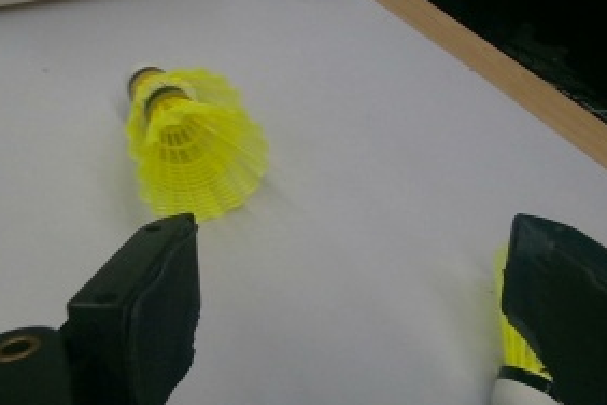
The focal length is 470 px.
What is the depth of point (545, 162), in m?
0.330
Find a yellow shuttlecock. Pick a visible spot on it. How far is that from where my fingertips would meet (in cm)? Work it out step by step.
Where the fingertips would meet: pixel (348, 240), depth ≈ 11.2 cm
Yellow shuttlecock: pixel (196, 138), depth ≈ 24.8 cm
Forward = object depth - fingertip depth = 24.8 - 11.2 = 13.6 cm
Right of the fingertips ≈ -6.9 cm
Down from the fingertips ≈ -4.6 cm
Straight-line distance = √(forward² + right² + down²) = √(13.6² + (-6.9)² + (-4.6)²) = 15.9 cm
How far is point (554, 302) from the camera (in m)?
0.083
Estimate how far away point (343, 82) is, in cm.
34.2
